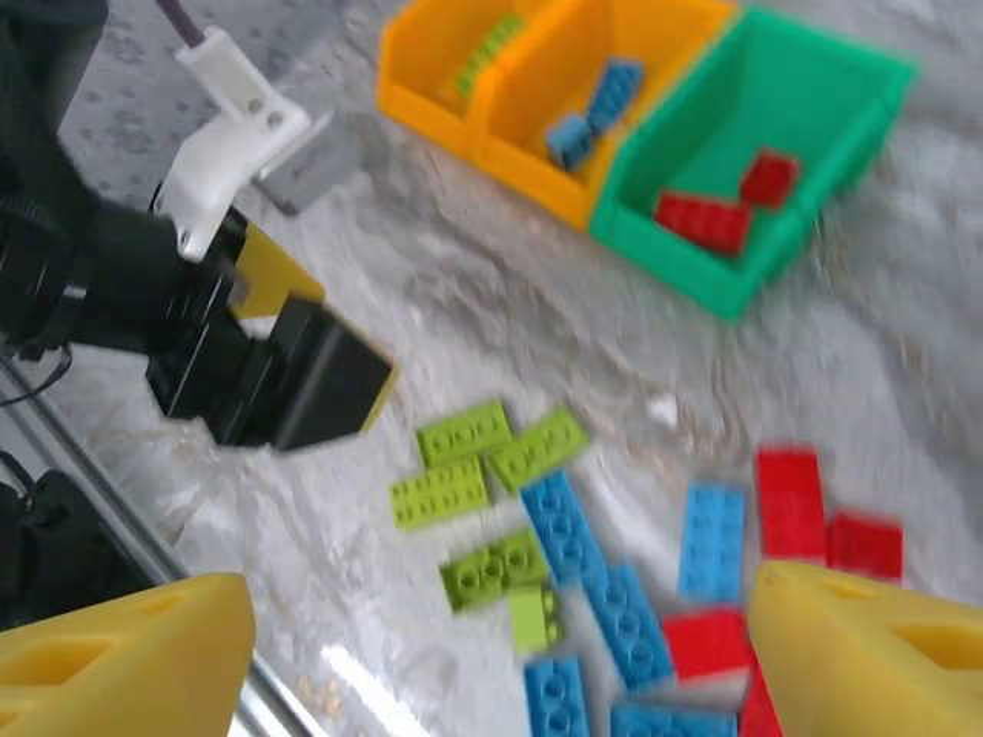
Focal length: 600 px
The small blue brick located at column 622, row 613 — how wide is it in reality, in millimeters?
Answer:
31
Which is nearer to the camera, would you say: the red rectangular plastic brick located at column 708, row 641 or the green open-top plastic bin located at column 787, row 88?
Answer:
red rectangular plastic brick
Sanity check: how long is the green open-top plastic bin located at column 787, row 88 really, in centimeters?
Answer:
18.4
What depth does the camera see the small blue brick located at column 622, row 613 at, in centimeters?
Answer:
33.0
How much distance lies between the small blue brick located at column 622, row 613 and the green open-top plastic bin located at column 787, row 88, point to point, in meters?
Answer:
0.367
